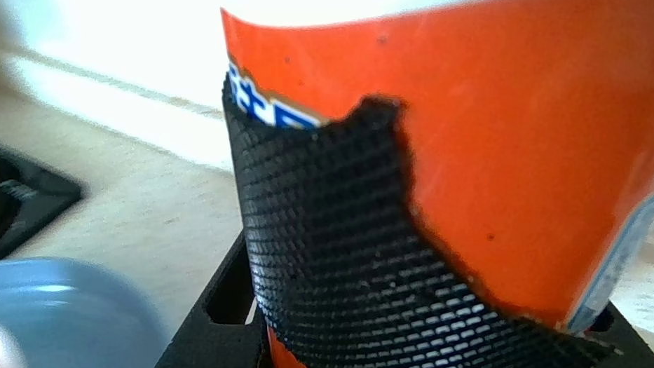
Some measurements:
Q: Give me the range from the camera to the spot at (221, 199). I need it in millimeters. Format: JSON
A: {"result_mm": 297}
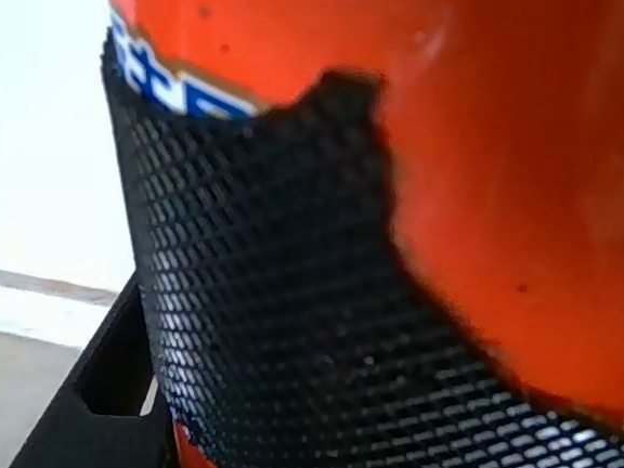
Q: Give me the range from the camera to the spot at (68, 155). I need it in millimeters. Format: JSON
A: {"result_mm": 325}
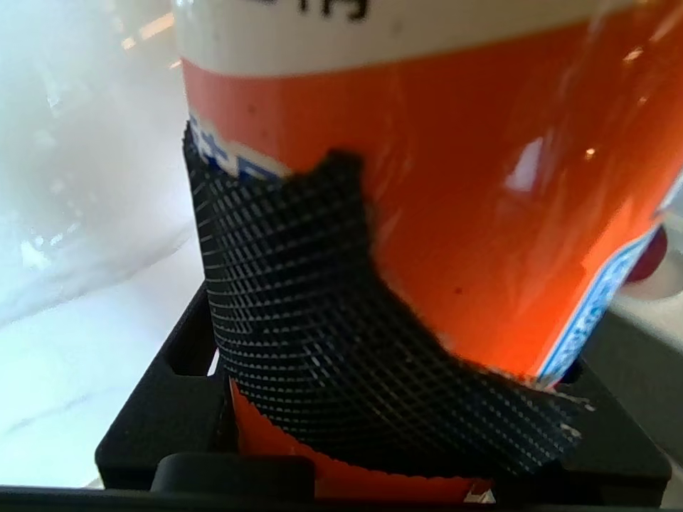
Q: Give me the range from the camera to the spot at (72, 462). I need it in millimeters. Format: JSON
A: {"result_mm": 471}
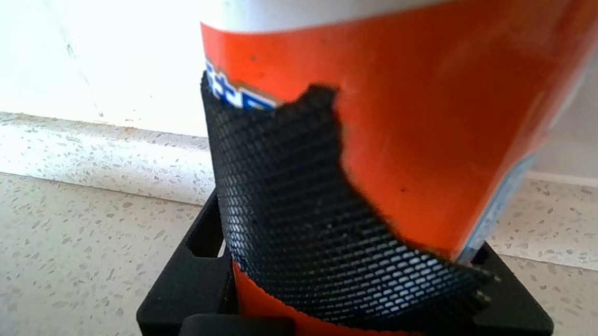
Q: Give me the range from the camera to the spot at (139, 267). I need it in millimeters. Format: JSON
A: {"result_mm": 167}
